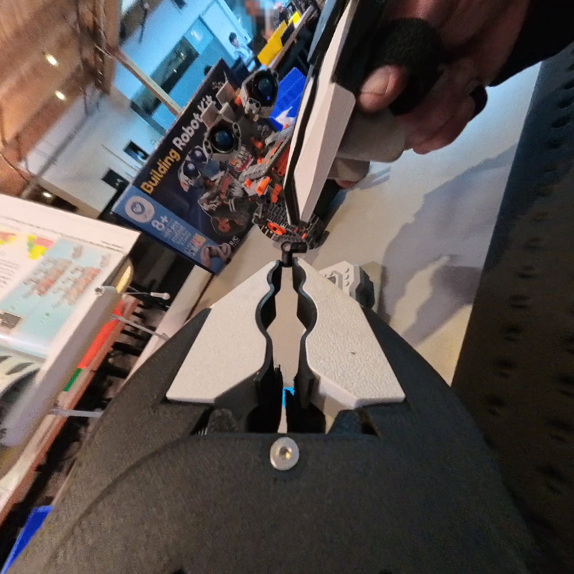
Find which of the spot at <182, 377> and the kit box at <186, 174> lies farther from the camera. kit box at <186, 174>
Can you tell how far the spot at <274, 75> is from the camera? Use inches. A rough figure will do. 11
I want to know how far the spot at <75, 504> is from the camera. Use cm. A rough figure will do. 5
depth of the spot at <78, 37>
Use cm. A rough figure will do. 456
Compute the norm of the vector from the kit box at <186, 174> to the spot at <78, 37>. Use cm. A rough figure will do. 717
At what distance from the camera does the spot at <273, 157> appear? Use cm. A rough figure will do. 30
